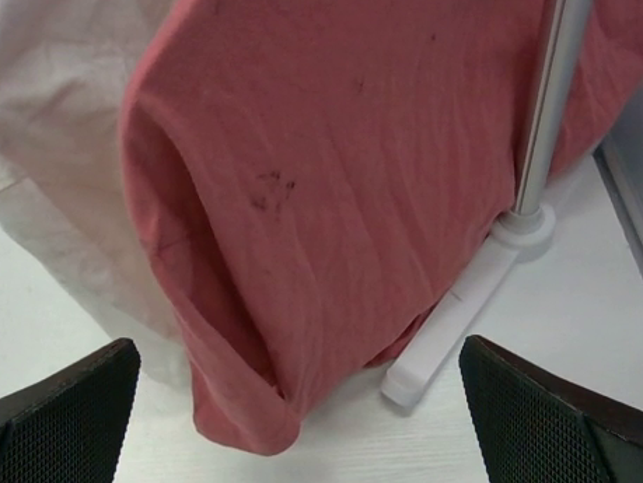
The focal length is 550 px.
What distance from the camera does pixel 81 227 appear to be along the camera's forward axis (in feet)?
1.006

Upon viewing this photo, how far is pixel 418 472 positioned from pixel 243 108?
30.3 cm

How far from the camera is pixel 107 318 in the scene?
0.366m

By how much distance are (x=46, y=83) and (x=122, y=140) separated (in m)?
0.129

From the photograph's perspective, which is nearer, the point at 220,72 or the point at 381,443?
the point at 220,72

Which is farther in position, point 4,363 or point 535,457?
point 4,363

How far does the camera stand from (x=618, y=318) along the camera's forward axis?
0.433m

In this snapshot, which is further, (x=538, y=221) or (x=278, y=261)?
(x=538, y=221)

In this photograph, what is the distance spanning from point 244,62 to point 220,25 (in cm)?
1.8

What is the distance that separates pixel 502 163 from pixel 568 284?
0.143m

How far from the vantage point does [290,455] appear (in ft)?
1.374

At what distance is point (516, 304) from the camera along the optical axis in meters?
0.451

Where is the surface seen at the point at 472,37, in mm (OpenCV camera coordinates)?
(80, -108, 298)

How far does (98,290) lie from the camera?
332 mm

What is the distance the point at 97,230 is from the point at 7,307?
0.948 ft

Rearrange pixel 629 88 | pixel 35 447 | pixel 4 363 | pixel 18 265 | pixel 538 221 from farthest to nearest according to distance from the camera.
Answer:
pixel 18 265
pixel 4 363
pixel 538 221
pixel 629 88
pixel 35 447

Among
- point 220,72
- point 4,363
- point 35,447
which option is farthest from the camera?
point 4,363

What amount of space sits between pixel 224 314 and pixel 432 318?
20.9cm

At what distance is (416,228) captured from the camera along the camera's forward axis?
344mm

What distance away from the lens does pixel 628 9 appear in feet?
1.174

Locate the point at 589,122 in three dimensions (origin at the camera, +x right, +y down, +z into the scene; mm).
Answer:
(189, -84, 397)

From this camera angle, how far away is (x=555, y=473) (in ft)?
0.318

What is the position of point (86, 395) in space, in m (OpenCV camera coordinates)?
(-0.050, 0.033, 0.113)
